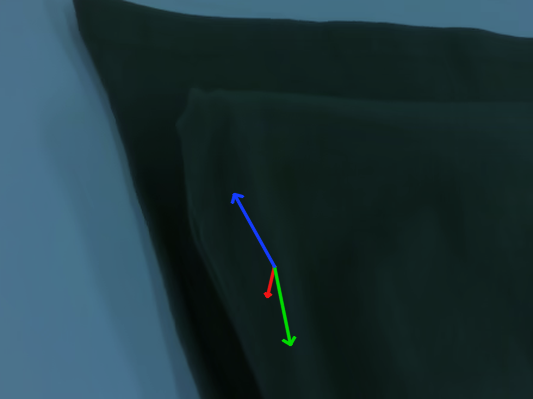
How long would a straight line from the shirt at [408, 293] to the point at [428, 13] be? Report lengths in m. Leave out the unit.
0.182
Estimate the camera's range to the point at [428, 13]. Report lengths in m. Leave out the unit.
0.360
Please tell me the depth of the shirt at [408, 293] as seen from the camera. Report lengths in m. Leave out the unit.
0.227
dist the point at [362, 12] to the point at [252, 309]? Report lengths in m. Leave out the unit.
0.174
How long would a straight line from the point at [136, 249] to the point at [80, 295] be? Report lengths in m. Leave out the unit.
0.025
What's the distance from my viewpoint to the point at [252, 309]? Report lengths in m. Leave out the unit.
0.225
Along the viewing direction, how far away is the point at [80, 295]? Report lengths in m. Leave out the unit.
0.208
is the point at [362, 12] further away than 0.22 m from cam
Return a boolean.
true
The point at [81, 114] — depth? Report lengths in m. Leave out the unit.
0.247
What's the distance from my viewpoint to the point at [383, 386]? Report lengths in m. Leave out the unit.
0.224
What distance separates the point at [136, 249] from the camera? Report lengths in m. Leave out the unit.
0.226
